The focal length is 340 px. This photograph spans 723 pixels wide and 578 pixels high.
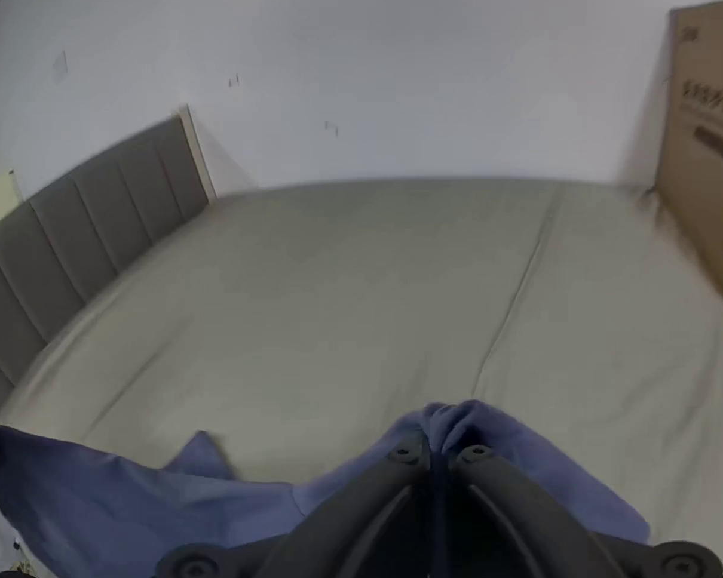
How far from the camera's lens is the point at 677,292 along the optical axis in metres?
0.361

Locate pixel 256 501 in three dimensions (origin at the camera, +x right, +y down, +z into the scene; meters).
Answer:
(-0.106, 0.193, 0.269)

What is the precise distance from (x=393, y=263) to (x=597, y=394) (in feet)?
1.268

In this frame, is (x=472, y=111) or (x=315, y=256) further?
(x=472, y=111)

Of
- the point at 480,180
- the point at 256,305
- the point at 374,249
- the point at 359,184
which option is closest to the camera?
the point at 256,305

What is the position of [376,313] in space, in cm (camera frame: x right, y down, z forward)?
(2.1, 3.6, 48.7)

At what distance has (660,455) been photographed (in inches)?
8.30

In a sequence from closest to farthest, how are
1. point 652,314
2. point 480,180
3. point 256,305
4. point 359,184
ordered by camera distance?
point 652,314 < point 256,305 < point 480,180 < point 359,184

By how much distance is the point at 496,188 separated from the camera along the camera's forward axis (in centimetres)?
76.3

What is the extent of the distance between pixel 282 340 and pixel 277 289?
142 mm

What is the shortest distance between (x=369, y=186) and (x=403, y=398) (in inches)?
27.94

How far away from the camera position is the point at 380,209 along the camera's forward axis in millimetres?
783

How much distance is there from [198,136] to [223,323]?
94.6 centimetres

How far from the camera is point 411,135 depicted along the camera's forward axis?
0.861m

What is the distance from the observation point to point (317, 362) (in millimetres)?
435

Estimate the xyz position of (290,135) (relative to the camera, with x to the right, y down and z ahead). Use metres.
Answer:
(-0.241, -0.478, 1.004)

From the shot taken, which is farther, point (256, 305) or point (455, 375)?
point (256, 305)

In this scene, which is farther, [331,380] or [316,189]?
[316,189]

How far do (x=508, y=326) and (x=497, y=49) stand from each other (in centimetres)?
68.0

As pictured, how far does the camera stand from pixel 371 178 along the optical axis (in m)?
0.987

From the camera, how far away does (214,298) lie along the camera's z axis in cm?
63.6

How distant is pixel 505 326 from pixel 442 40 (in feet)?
2.340

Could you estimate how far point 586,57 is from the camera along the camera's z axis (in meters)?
0.550
